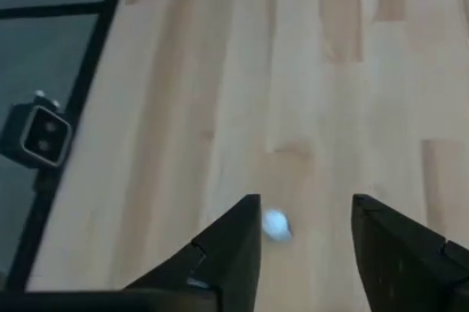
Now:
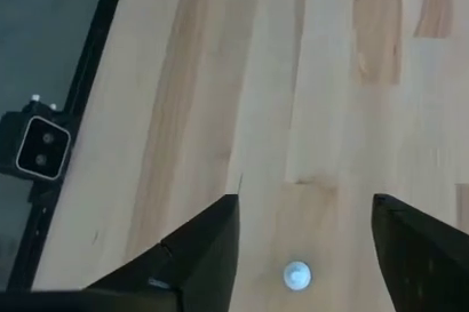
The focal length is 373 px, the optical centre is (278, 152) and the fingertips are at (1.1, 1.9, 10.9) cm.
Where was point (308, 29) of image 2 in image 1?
[279, 25]
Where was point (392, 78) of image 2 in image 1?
[357, 58]
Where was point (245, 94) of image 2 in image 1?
[226, 82]
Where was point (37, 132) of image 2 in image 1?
[41, 120]
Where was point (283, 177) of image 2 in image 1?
[263, 148]
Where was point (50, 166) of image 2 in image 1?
[52, 151]
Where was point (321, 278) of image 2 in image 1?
[301, 233]
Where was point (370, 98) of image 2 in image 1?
[337, 76]
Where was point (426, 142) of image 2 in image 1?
[389, 108]
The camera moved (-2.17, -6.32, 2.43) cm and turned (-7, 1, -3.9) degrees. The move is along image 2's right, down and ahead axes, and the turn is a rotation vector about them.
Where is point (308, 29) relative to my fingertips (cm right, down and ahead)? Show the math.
In image 1: (279, 25)
Lens distortion: small
With the camera's turn undone = (279, 25) rotated by (7, -1, 3.9) degrees = (283, -28)
Shift in y = -28 - 29 = -57 px
Pixels from centre = -28 - 152 = -180 px
Depth = (focal length * move down - pixels from centre * move ahead) / shift = (373 * (-6.32) - (-180) * 2.43) / (-57) = (-2357.36 - (-437.4)) / (-57) = -1919.96 / (-57) = 33.7 cm
Right of the camera: about 2.7 cm
Down from the camera: about -11.3 cm
Offset = (right, down, depth) - fingertips = (2.7, -11.3, 33.7) - (1.1, 1.9, 10.9) = (1.6, -13.2, 22.8) cm
Is that point where the fingertips would close? no
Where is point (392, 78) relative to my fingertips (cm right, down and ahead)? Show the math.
In image 1: (357, 58)
Lens distortion: small
With the camera's turn undone = (357, 58) rotated by (7, -1, 3.9) degrees = (361, 14)
Shift in y = 14 - 78 = -64 px
Pixels from centre = 14 - 152 = -138 px
Depth = (focal length * move down - pixels from centre * move ahead) / shift = (373 * (-6.32) - (-138) * 2.43) / (-64) = (-2357.36 - (-335.34)) / (-64) = -2022.02 / (-64) = 31.6 cm
Right of the camera: about 9.8 cm
Down from the camera: about -6.4 cm
Offset = (right, down, depth) - fingertips = (9.8, -6.4, 31.6) - (1.1, 1.9, 10.9) = (8.7, -8.3, 20.7) cm
Is that point where the fingertips would close? no
